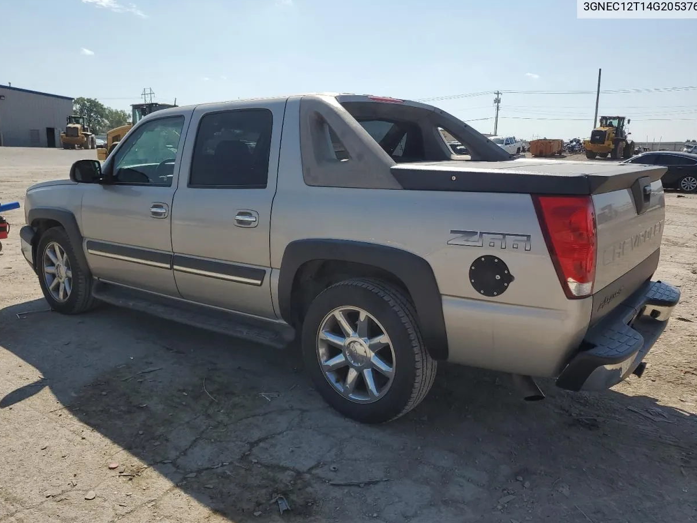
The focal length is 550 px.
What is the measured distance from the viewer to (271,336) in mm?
3630

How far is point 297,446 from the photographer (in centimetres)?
305

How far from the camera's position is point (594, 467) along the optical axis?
9.43 feet

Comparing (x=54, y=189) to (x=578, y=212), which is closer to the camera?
(x=578, y=212)

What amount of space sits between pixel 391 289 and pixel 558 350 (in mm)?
924

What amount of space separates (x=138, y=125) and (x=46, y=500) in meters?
2.96

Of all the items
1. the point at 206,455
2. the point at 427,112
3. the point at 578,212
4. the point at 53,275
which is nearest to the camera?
the point at 578,212

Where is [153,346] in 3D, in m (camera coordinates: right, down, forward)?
(-1.58, 0.69, 4.45)

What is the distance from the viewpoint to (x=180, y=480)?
2739 millimetres

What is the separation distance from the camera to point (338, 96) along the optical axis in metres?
3.63

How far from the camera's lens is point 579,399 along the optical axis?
366cm

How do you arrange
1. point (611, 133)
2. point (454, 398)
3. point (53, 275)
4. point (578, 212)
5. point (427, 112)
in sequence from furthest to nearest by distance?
point (611, 133)
point (53, 275)
point (427, 112)
point (454, 398)
point (578, 212)

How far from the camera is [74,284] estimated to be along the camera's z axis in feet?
16.4

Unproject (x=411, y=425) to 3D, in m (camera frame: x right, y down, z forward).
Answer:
(0.37, 0.97, 3.28)

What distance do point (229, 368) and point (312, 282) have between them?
1.05m

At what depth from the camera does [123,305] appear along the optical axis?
453cm

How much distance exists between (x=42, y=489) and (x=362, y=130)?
8.23ft

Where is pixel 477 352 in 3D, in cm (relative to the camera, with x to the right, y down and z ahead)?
(66, 46, 283)

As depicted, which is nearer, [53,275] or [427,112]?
[427,112]

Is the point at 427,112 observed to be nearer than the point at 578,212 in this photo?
No

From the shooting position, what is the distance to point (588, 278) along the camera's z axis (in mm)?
2530

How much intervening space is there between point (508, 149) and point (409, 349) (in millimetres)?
44979

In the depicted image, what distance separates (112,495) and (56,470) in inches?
16.0
